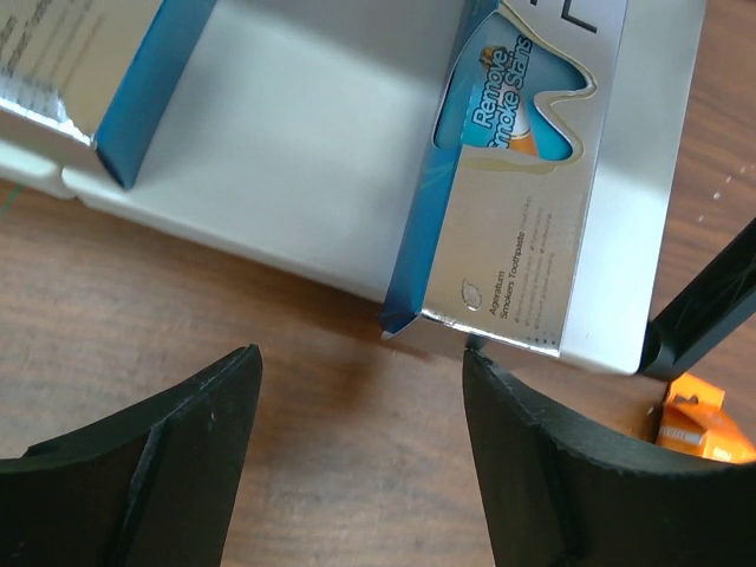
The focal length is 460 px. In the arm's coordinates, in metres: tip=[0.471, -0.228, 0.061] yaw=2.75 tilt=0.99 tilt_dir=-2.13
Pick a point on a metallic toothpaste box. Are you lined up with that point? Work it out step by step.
Metallic toothpaste box: pixel (528, 254)
Where the gripper would land, going straight down: (337, 359)
Offset right in the picture ≈ 0.045 m
Offset up in the picture ≈ 0.034 m
Picture right, in the arm's axes = (cos(yaw), sin(yaw)) = (cos(2.75), sin(2.75)) = (-0.924, 0.382)
Picture up, in the arm's axes = (-sin(yaw), cos(yaw)) = (-0.382, -0.924)
Move = offset right · picture right + offset up · picture up = 0.045 · (-0.924, 0.382) + 0.034 · (-0.382, -0.924) = (-0.055, -0.014) m
Goal = tip + move = (0.471, -0.228) + (-0.055, -0.014) = (0.416, -0.242) m
Distance to move = √((-0.055)² + (-0.014)²) = 0.057 m
Lined up (within 0.02 m)? 0.057 ≥ 0.02, so no
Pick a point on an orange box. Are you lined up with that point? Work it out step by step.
Orange box: pixel (697, 428)
Where the gripper would land, going straight down: (337, 359)
Offset right in the picture ≈ 0.159 m
Offset up in the picture ≈ -0.031 m
Picture right, in the arm's axes = (cos(yaw), sin(yaw)) = (cos(2.75), sin(2.75)) = (-0.924, 0.382)
Picture up, in the arm's axes = (-sin(yaw), cos(yaw)) = (-0.382, -0.924)
Move = offset right · picture right + offset up · picture up = 0.159 · (-0.924, 0.382) + (-0.031) · (-0.382, -0.924) = (-0.135, 0.089) m
Goal = tip + move = (0.471, -0.228) + (-0.135, 0.089) = (0.336, -0.139) m
Distance to move = √((-0.135)² + 0.089²) = 0.162 m
Lined up (within 0.02 m)? 0.162 ≥ 0.02, so no
